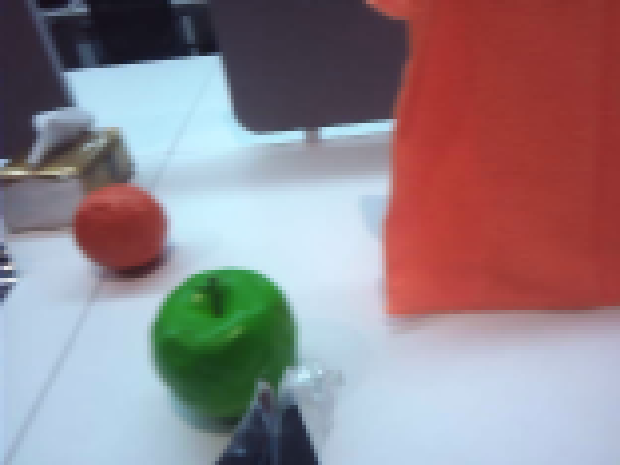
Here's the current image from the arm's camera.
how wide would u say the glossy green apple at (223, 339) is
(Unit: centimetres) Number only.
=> 7.6
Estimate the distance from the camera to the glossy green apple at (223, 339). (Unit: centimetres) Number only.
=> 21.6
